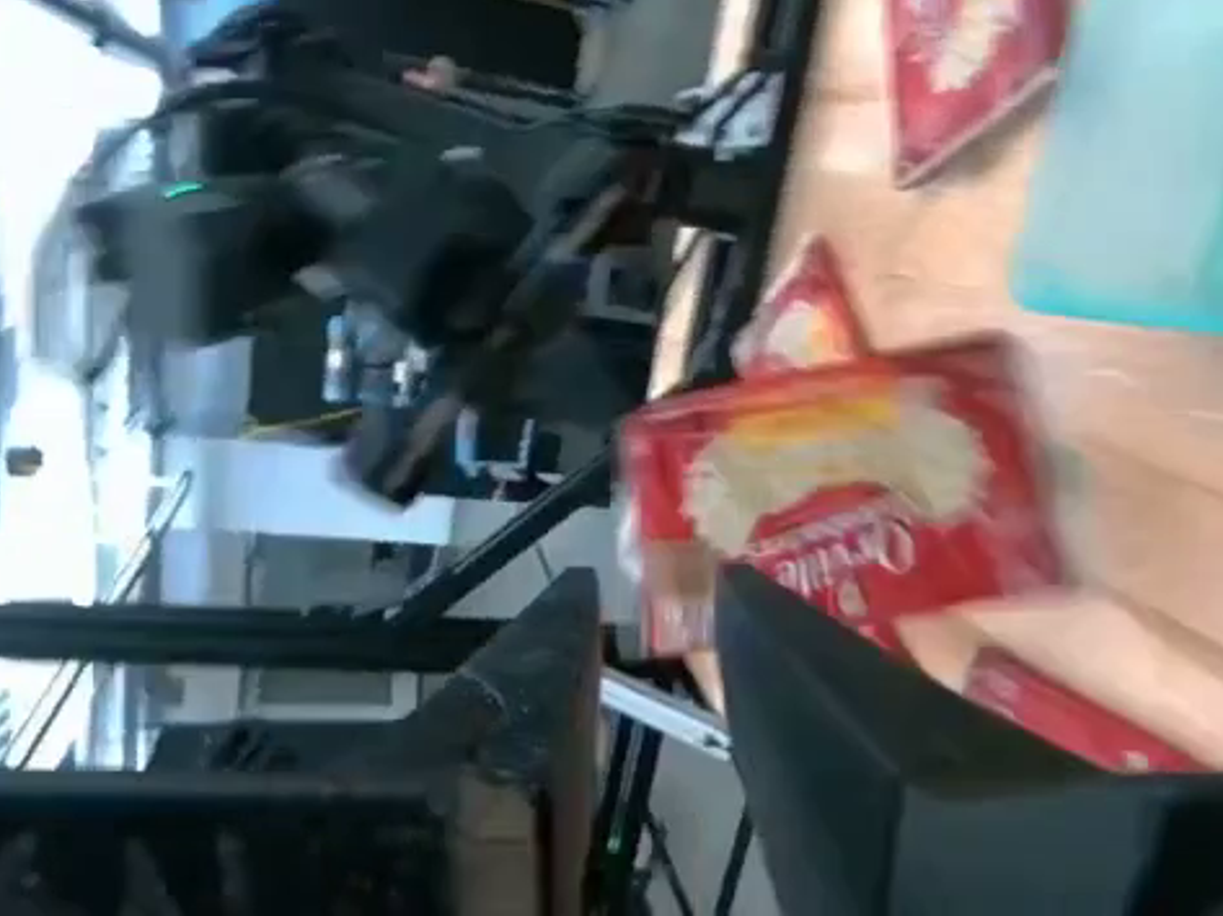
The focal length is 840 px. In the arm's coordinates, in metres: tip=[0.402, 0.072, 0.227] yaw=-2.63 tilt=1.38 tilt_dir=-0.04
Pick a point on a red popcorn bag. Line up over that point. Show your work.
Red popcorn bag: at (1009, 687)
Spot straight below the gripper: right of the picture
Offset right in the picture ~ -0.195 m
Offset up in the picture ~ -0.030 m
Picture right, in the arm's axes = (cos(yaw), sin(yaw)) = (cos(-2.63), sin(-2.63)) = (-0.872, -0.490)
Picture up, in the arm's axes = (-sin(yaw), cos(yaw)) = (0.490, -0.872)
Move = offset right * picture right + offset up * picture up = -0.195 * (-0.872, -0.490) + (-0.030) * (0.490, -0.872) = (0.155, 0.122) m
Target = tip + move = (0.402, 0.072) + (0.155, 0.122) = (0.557, 0.194) m
Length of the move = sqrt(0.155**2 + 0.122**2) = 0.197 m
Already lined up (within 0.02 m)? 0.197 >= 0.02, so no
